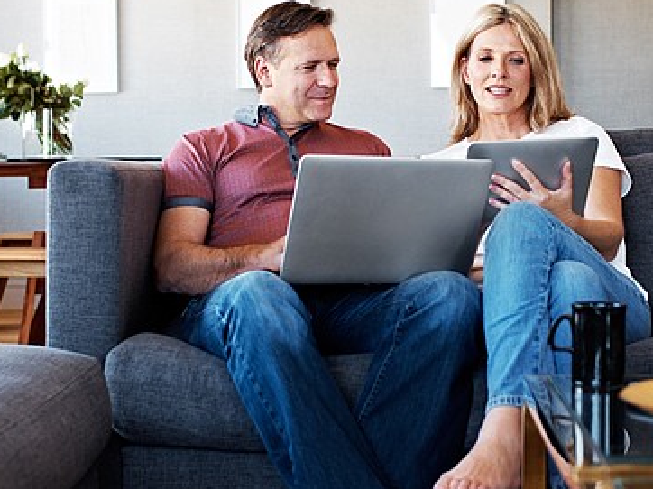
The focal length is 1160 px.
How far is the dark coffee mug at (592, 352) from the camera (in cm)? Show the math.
Endpoints: (588, 301), (588, 391)
Actual size ~ 10.5 cm
Apparent size = 391 - 301 = 90 px
Depth = focal length * actual size / apparent size = 1160 * 10.5 / 90 = 135.3 cm
